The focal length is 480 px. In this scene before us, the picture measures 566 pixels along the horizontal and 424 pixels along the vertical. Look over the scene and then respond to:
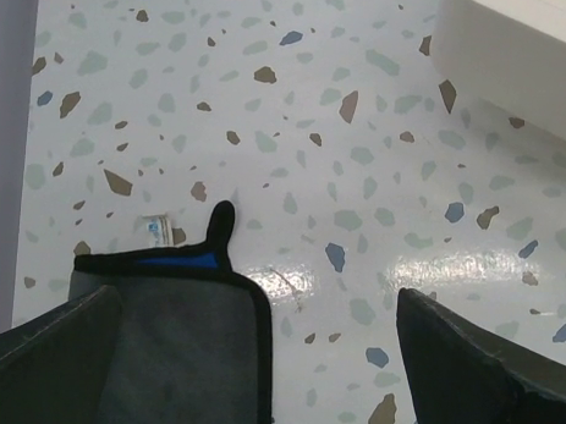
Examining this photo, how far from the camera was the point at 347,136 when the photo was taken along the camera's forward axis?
1.189 feet

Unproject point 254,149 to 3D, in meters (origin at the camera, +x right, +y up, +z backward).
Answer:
(-0.022, 0.048, -0.371)

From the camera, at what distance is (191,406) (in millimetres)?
322

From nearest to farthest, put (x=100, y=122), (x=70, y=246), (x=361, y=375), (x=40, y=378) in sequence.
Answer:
(x=40, y=378) → (x=361, y=375) → (x=70, y=246) → (x=100, y=122)

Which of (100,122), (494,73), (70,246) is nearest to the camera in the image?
(494,73)

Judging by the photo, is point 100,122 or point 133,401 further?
point 100,122

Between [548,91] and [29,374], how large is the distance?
0.26 metres

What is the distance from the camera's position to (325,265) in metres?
0.34

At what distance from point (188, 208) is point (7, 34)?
24.9 cm

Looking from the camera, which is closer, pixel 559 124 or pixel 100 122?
pixel 559 124

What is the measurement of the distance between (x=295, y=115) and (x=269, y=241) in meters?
0.10

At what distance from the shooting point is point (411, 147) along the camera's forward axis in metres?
0.35

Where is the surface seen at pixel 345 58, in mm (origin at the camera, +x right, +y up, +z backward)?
(49, 122, -380)

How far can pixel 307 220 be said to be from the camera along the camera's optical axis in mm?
351

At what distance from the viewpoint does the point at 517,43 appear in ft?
0.74

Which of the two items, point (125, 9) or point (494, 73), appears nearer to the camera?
point (494, 73)

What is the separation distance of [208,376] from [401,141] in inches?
8.62

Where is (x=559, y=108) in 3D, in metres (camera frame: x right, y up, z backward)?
(0.144, 0.054, -0.246)

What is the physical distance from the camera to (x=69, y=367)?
0.11 m

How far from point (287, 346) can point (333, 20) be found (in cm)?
26.0

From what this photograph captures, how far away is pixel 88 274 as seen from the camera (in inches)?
13.22

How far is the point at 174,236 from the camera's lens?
14.29 inches

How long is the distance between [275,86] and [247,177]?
79 mm
